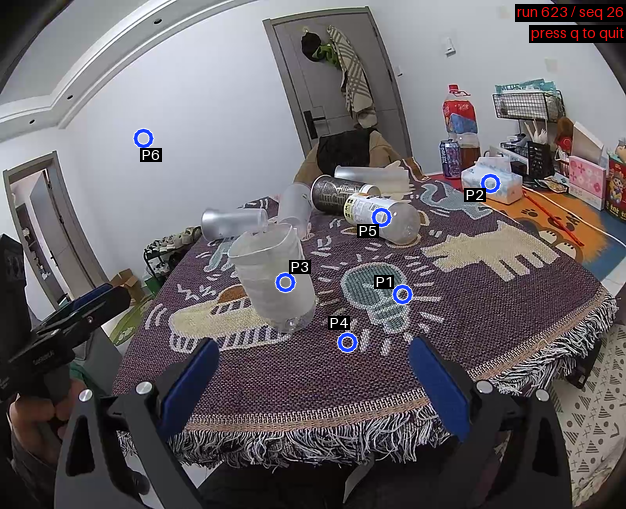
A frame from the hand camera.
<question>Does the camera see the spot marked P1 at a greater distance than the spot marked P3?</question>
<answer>yes</answer>
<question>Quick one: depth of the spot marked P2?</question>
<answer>approximately 39.6 centimeters</answer>
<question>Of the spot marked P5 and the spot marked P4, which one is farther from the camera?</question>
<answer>the spot marked P5</answer>
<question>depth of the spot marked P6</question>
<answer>approximately 149.7 centimeters</answer>
